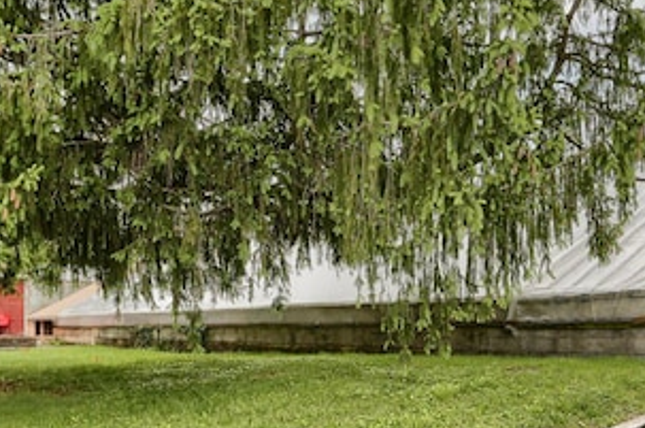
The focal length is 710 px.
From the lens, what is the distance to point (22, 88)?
5433 mm

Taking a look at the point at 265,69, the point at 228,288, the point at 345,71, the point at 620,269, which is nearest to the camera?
the point at 345,71

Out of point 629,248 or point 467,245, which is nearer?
point 467,245

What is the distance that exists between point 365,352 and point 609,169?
668 cm

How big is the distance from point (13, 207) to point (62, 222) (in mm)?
1166

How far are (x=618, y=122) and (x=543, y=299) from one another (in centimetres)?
384

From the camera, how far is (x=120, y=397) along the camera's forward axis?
748cm

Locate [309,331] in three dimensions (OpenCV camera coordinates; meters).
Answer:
(-0.23, 2.22, 13.22)

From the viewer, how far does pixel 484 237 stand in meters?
6.19

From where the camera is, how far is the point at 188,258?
6.17 m

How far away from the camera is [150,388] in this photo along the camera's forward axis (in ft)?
26.9

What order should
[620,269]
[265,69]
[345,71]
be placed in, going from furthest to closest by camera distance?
[620,269]
[265,69]
[345,71]

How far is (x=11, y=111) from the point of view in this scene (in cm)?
544

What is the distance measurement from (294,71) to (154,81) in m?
1.17

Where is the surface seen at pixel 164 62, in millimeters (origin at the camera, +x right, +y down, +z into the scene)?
(-1181, -1117, 5632)

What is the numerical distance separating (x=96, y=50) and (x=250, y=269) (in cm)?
277

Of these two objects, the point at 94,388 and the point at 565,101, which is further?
the point at 94,388

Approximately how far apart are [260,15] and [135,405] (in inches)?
150

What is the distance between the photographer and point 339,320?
12538mm

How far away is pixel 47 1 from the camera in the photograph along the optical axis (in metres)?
6.93

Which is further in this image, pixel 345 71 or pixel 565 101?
pixel 565 101

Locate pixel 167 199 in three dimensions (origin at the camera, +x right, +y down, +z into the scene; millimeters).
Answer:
(-1361, -111, 6411)

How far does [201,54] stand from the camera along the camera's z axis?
5.63 meters
